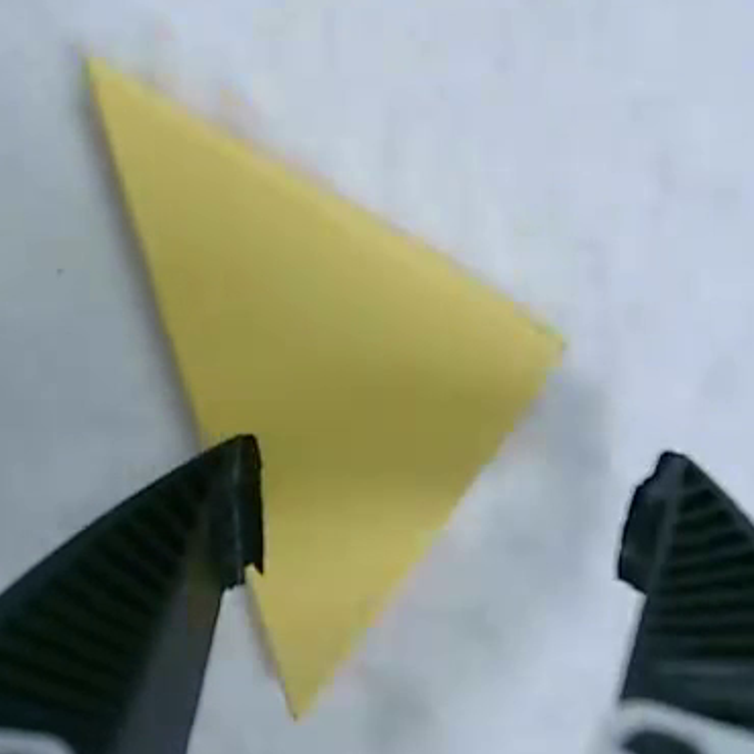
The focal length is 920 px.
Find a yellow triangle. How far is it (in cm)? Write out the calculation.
Location: (333, 339)
Endpoints: (186, 391), (491, 290)
Size in the image = √((491 - 186)² + (391 - 290)²) = 321 px
Physical size ≈ 4.4 cm
Depth = focal length · physical size / size in the image = 920 · 4.4 / 321 = 12.6 cm
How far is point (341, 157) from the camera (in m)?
0.124
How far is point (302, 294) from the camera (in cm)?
12.3
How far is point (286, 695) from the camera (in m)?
0.144
